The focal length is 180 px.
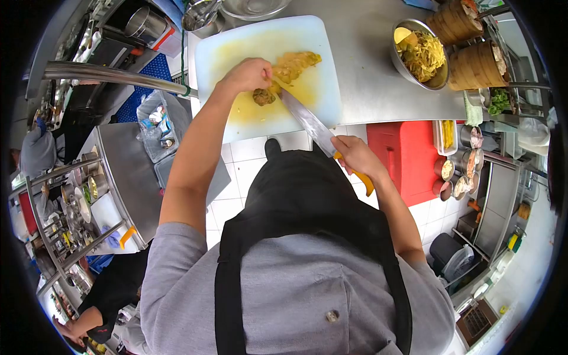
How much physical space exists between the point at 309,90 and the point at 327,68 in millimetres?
85

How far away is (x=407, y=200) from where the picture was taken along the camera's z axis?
2.842ft

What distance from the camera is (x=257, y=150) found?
134.0 cm

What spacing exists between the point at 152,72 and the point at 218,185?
4.446 ft

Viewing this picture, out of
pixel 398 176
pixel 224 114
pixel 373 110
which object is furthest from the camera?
pixel 398 176

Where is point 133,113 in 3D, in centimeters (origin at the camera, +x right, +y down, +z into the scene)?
(-161.9, -59.3, 133.6)

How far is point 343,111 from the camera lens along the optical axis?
486 millimetres

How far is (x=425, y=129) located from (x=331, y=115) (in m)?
0.641

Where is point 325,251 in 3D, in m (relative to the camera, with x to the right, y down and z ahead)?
(0.048, 0.102, 0.206)

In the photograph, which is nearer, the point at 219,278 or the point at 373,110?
the point at 219,278

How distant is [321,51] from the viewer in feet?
1.349

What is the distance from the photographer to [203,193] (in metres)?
0.302

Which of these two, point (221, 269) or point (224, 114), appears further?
point (224, 114)

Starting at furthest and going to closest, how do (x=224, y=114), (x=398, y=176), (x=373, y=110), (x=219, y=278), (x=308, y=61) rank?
1. (x=398, y=176)
2. (x=373, y=110)
3. (x=308, y=61)
4. (x=224, y=114)
5. (x=219, y=278)

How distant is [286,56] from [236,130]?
0.243 meters

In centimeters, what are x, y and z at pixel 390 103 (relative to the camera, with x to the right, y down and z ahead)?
(31.4, -19.7, 45.9)

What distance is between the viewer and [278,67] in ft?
1.385

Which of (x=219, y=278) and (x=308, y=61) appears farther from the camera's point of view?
(x=308, y=61)

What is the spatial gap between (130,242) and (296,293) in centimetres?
89.8

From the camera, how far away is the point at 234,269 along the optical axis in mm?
174

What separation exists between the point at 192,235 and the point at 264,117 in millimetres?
343

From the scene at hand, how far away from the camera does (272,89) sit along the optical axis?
438mm

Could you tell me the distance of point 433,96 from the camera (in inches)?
17.35
